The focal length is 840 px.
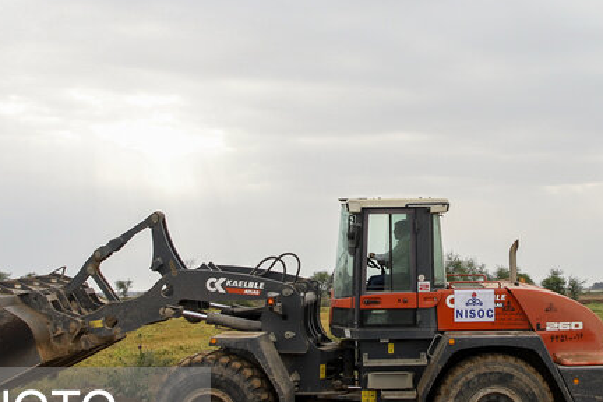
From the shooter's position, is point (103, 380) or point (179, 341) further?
point (179, 341)

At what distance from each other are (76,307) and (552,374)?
19.9 feet

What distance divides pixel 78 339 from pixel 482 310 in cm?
504

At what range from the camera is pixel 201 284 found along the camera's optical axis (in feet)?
35.9

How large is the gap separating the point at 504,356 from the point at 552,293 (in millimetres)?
1014

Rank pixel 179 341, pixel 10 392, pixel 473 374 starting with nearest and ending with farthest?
pixel 473 374
pixel 10 392
pixel 179 341

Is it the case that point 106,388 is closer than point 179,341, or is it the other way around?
point 106,388

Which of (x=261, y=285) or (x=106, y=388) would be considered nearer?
(x=261, y=285)

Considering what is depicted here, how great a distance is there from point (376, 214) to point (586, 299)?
59374mm

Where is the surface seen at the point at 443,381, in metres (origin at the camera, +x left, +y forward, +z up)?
(-1.66, 9.73, -2.11)

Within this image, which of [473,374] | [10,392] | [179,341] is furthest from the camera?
[179,341]

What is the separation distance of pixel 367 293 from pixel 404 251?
66 cm

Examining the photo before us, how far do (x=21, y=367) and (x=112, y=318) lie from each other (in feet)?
3.89

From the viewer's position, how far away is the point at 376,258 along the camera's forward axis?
10066 millimetres

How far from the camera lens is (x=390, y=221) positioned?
10044 millimetres

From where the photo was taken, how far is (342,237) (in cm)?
1054

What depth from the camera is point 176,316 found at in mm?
10989

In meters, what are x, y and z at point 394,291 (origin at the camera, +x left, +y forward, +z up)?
(-1.12, 9.95, -1.07)

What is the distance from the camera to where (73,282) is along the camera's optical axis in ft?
37.4

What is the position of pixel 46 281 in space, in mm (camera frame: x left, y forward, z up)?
(3313, 11766, -1054)

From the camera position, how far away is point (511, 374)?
31.0 feet

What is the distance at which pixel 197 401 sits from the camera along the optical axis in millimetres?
10319

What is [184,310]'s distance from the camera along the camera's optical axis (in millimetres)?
11002
